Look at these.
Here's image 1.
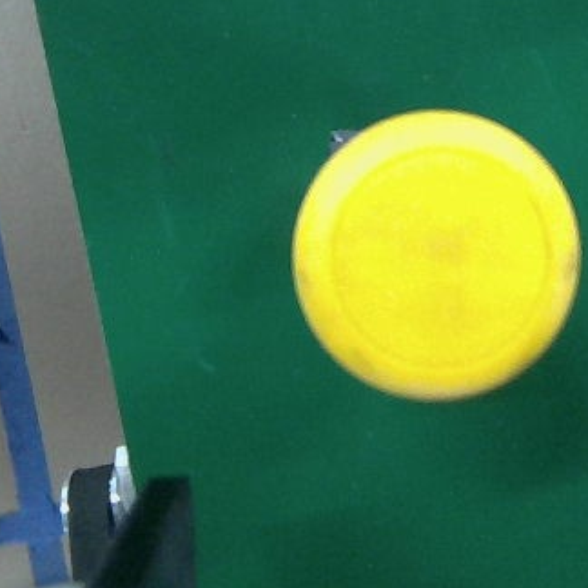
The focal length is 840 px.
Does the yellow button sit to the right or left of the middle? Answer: right
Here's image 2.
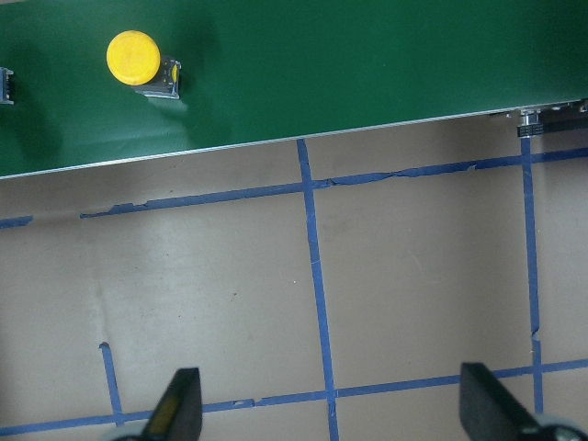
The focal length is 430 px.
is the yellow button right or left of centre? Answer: left
